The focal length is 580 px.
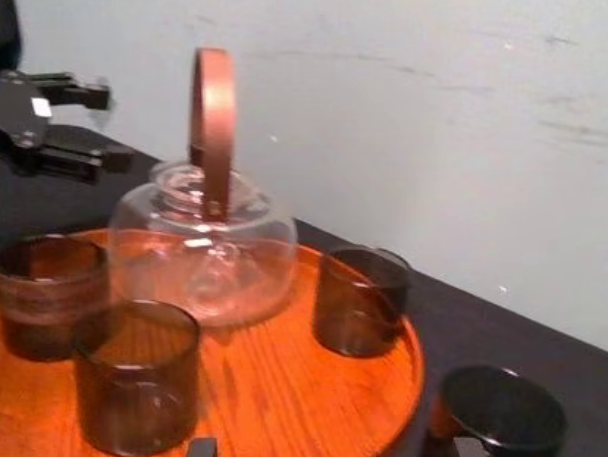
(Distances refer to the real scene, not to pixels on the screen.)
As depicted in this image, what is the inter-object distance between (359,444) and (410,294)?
213mm

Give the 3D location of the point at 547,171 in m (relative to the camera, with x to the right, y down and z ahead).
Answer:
(0.199, -0.046, 0.476)

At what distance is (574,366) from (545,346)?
0.03 metres

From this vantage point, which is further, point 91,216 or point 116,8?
point 116,8

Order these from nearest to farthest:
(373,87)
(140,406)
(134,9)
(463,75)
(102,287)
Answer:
(140,406)
(102,287)
(463,75)
(373,87)
(134,9)

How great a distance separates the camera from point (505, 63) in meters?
0.48

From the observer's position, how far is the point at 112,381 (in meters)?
0.28

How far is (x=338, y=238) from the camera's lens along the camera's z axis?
24.62 inches

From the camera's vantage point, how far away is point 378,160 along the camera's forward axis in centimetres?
58.4

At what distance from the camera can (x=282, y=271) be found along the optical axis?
1.385 ft

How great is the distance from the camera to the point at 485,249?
1.722 ft

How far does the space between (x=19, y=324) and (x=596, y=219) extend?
42.4 centimetres

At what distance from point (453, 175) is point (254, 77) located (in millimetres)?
266

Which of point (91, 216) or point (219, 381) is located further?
point (91, 216)

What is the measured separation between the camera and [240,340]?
41.2 centimetres

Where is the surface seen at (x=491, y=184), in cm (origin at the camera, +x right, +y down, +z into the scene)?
(16.4, -3.8, 51.0)

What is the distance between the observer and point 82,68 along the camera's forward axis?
0.91 meters

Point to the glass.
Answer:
(498, 425)
